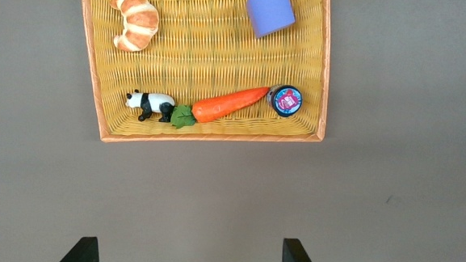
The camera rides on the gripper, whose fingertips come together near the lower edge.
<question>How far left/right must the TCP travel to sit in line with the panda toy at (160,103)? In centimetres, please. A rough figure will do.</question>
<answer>Just about 8 cm to the left.</answer>
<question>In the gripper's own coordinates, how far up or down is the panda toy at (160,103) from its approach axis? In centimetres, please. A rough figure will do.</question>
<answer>The up/down move of the end effector in its own frame that lines it up with the panda toy at (160,103) is 9 cm up.</answer>
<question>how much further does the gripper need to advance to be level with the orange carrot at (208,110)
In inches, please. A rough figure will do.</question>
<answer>The orange carrot at (208,110): 16 in.</answer>
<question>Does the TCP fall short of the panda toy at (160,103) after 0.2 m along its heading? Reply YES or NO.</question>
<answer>YES</answer>
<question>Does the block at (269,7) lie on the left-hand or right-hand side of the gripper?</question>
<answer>Right, I think.</answer>
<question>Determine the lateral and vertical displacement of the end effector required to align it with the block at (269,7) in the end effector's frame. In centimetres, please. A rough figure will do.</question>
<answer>The sideways and vertical offset from the gripper's axis to the block at (269,7) is 10 cm to the right and 24 cm up.</answer>
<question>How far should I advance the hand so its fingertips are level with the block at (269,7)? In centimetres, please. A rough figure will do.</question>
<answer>I'd say 35 cm.</answer>
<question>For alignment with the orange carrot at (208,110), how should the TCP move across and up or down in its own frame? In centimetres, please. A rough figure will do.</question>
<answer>Shift 1 cm to the right and 8 cm up.</answer>
